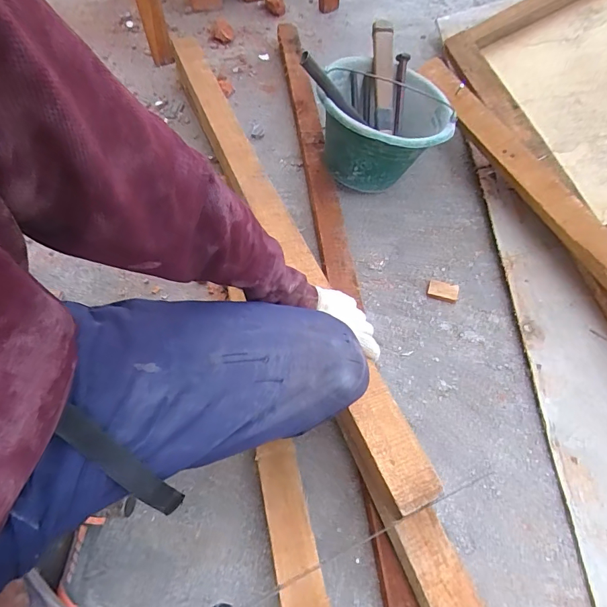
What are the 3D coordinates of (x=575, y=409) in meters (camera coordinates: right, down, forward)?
(0.409, 0.160, 0.599)

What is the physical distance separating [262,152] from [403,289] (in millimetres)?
496

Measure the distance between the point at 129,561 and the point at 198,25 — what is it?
1452mm

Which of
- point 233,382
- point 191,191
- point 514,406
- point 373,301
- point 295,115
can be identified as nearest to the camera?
point 191,191

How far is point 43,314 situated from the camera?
23.6 cm

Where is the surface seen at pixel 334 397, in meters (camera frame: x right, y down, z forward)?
(0.034, 0.101, 0.427)

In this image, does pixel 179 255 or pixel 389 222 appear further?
pixel 389 222

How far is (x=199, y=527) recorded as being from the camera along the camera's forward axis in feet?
1.85

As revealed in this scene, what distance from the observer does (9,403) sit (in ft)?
0.77

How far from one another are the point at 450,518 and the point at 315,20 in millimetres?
1491

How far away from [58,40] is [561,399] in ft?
2.36

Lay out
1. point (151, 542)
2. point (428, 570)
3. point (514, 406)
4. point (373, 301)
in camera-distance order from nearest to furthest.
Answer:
point (428, 570), point (151, 542), point (514, 406), point (373, 301)

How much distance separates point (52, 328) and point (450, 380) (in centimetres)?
57.5

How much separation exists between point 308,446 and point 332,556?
0.15m

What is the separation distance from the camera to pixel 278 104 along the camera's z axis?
1.04 m

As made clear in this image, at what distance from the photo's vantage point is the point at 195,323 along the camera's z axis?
419 millimetres

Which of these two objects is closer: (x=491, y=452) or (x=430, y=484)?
(x=430, y=484)

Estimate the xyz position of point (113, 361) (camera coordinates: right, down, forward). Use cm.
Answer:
(-18.3, 5.6, 38.3)

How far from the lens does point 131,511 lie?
56.5 cm

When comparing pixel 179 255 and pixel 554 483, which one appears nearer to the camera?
pixel 179 255

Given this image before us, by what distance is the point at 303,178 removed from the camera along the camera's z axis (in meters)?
0.90

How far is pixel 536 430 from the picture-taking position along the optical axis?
1.976 ft

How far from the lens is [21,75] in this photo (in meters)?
0.17
